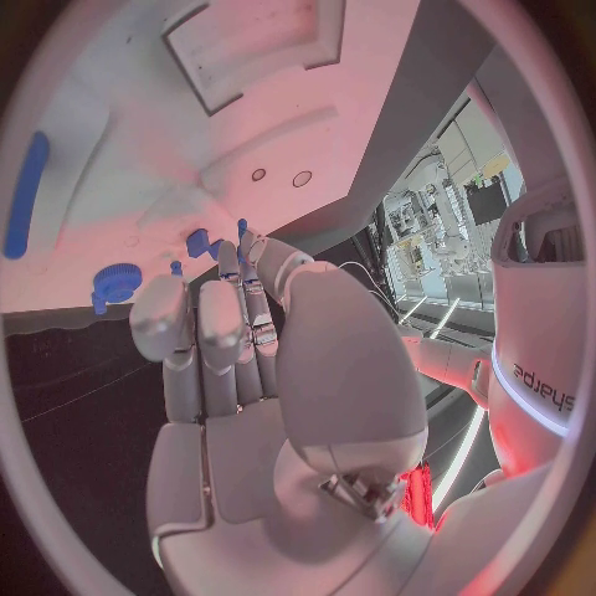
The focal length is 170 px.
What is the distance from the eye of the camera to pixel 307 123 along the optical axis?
0.323ft

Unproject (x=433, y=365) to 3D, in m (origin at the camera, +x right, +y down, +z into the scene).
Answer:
(0.397, 0.153, 0.355)

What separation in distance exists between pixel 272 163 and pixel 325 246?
482 mm

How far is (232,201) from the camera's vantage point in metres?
0.145

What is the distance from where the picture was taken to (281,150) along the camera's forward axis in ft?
0.377

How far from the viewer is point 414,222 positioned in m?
2.658

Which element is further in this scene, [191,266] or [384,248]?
[384,248]

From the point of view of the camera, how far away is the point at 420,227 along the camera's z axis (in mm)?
2594

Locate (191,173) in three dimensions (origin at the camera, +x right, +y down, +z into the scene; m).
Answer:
(-0.071, -0.071, 0.094)

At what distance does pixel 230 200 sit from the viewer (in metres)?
0.142

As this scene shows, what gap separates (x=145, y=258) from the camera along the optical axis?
14.3 centimetres

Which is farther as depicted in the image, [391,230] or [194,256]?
[391,230]

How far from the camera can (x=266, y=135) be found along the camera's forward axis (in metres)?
0.096

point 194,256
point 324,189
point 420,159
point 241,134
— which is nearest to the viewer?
point 241,134

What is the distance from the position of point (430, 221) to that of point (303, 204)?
11.595ft

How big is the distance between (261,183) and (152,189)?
93 mm

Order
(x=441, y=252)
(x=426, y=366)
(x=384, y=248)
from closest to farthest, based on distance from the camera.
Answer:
(x=426, y=366) < (x=384, y=248) < (x=441, y=252)

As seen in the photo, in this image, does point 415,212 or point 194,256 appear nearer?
point 194,256

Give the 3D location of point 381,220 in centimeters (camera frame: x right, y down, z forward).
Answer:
(34.8, -24.0, 57.1)

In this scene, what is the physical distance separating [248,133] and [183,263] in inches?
6.83

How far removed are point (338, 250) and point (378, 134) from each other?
53.2 cm

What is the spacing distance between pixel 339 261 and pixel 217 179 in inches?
23.65

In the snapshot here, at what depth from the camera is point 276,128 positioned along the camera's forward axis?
9.3cm
